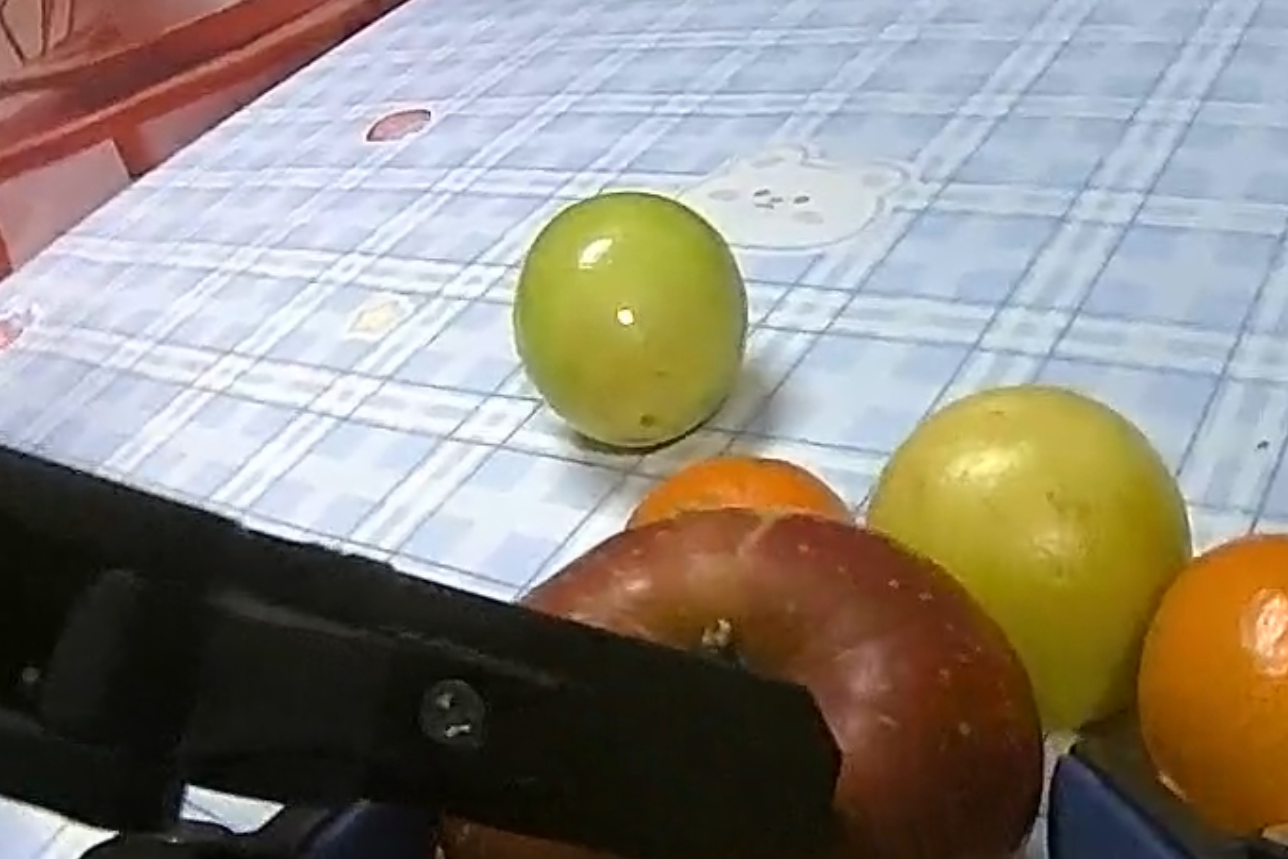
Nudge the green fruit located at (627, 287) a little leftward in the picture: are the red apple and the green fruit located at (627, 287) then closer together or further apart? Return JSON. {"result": "further apart"}
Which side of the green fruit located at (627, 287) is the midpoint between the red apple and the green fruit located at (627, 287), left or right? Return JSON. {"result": "right"}
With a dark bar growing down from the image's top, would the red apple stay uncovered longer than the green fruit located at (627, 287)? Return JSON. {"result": "yes"}
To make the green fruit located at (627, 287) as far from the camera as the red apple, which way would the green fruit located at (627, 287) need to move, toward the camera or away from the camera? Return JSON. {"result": "toward the camera"}
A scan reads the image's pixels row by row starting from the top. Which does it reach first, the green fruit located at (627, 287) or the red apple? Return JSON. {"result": "the green fruit"}
